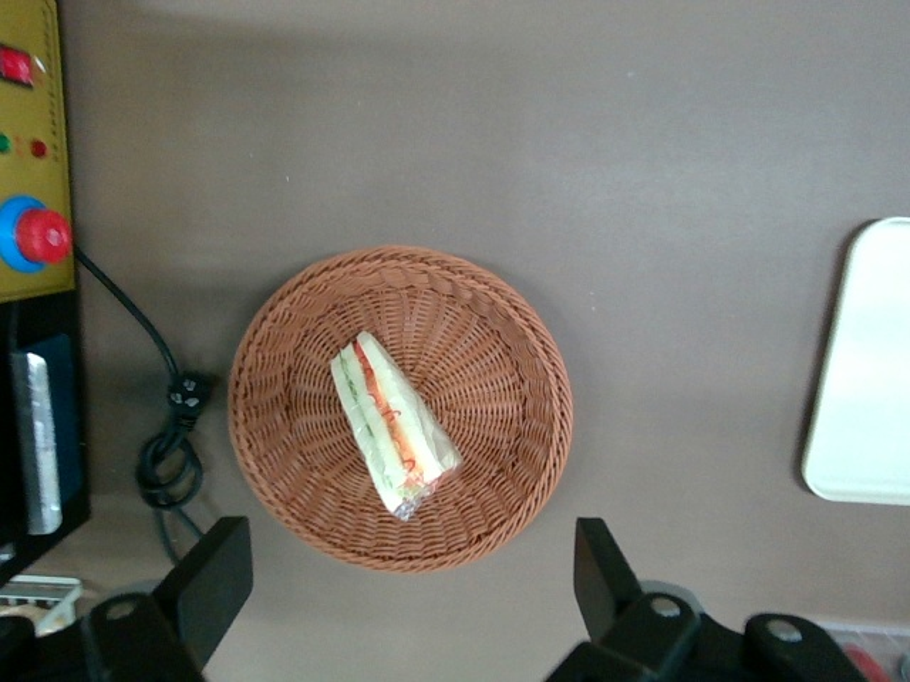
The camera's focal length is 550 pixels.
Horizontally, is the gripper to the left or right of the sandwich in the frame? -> right
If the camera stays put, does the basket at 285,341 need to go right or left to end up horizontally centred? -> right
